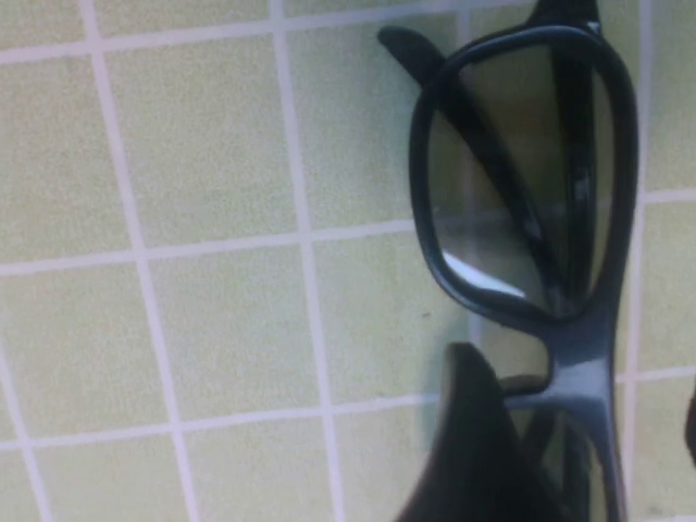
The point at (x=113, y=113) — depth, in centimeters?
15.2 centimeters or so.

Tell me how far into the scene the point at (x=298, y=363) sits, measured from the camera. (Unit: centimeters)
Depth: 17.3 centimeters.

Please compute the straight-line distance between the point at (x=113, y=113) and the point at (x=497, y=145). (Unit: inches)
Around 3.5 inches.

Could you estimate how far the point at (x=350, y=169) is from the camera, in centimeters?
It's roughly 15.7 centimeters from the lens.

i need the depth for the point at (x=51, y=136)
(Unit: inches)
The point at (x=51, y=136) sits about 6.0 inches away.

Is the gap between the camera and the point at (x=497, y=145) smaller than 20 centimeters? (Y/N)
Y

